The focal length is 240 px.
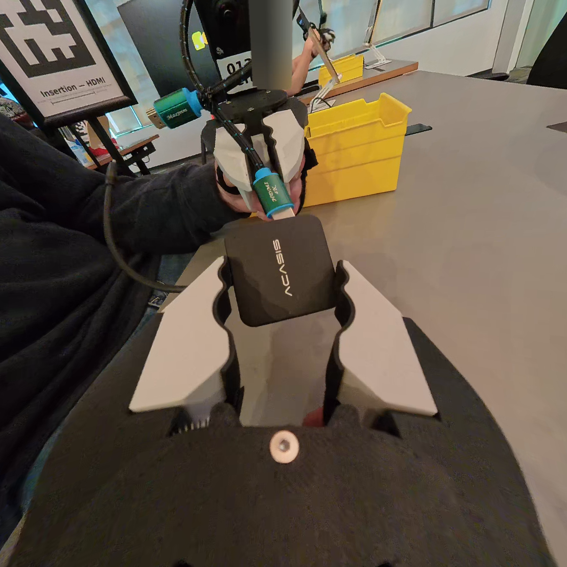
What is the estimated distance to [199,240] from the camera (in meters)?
0.38

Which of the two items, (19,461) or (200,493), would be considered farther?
(19,461)

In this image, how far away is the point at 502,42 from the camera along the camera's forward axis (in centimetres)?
347.6

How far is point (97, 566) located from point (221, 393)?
0.123 ft

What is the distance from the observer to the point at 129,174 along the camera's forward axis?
0.72 m

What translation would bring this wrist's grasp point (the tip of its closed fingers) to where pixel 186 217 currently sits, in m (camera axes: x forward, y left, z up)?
(0.189, 0.139, 0.079)

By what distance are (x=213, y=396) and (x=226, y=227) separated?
0.38 meters

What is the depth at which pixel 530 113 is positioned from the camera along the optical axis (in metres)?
0.46

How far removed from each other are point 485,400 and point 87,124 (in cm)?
306.0

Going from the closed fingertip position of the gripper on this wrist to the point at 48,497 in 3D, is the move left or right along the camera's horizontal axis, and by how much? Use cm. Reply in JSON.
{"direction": "left", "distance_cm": 4.5}

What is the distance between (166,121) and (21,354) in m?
0.25

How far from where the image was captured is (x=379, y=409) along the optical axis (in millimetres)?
62

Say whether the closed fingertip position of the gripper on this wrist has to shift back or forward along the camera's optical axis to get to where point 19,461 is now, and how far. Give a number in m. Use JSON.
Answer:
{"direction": "forward", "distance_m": 0.072}

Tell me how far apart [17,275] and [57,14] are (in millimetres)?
690

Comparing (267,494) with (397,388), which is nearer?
(267,494)

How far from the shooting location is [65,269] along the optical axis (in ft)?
0.93

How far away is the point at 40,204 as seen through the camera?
319 millimetres

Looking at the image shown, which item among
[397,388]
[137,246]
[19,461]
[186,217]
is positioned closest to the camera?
[397,388]

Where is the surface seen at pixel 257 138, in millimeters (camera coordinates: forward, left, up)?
(235, 26, 144)

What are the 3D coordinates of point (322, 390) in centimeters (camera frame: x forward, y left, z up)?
(17.3, -2.8, -7.8)

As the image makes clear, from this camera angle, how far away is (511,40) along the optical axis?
3.34 m

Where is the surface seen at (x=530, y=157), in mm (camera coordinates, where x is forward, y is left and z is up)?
(336, -350, 178)

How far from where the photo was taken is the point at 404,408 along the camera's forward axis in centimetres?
6.1

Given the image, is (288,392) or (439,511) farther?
(288,392)

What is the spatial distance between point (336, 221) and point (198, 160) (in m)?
5.04

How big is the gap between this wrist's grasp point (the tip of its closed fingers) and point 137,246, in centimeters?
31.9

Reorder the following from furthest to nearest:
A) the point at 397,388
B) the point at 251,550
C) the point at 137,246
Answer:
the point at 137,246 > the point at 397,388 > the point at 251,550
